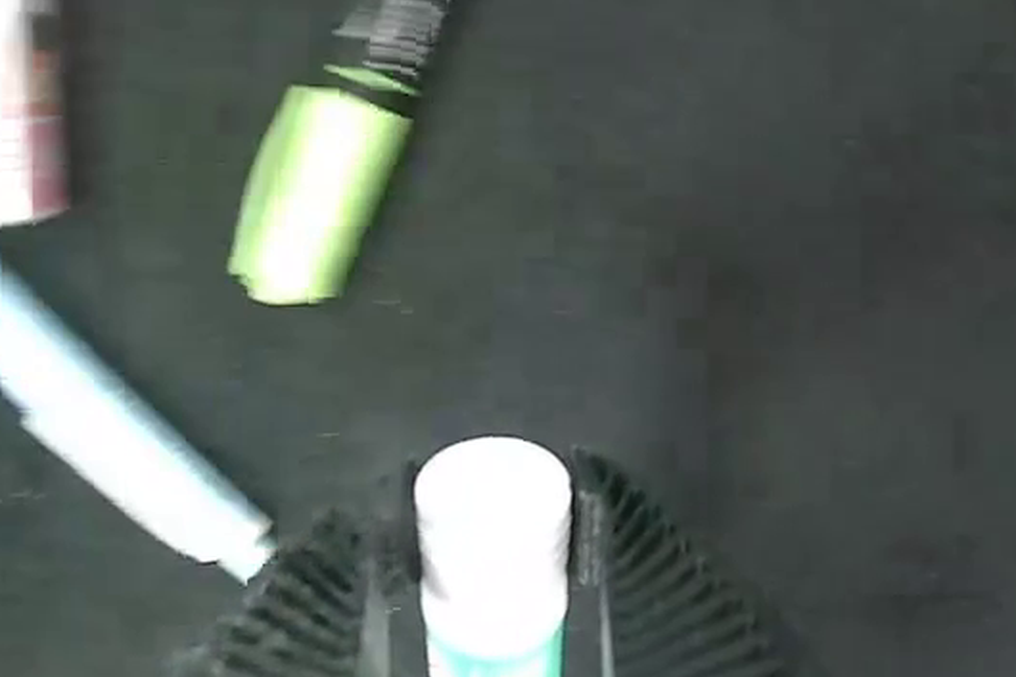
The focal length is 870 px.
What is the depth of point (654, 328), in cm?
19.2
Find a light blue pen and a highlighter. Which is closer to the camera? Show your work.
Light blue pen: pixel (75, 403), depth ≈ 18.9 cm
Highlighter: pixel (334, 140), depth ≈ 16.8 cm
Comparison: 16.8 < 18.9
Closer: highlighter
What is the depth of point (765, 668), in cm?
9.0
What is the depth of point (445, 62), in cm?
17.3
